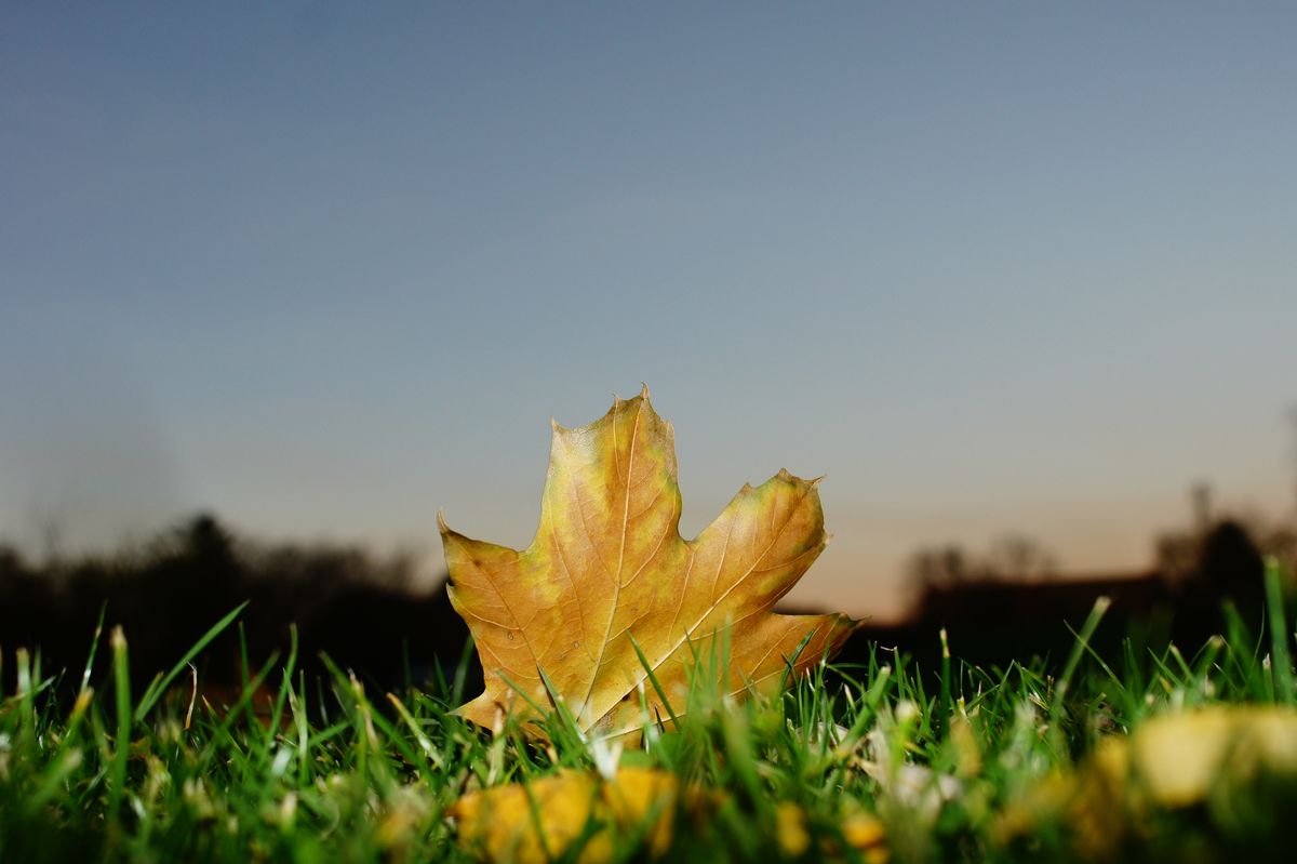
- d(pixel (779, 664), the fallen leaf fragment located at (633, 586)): 2 inches
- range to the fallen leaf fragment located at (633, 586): 19 inches
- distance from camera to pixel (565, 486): 19 inches
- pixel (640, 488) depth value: 19 inches
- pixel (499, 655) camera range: 19 inches
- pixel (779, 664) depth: 20 inches
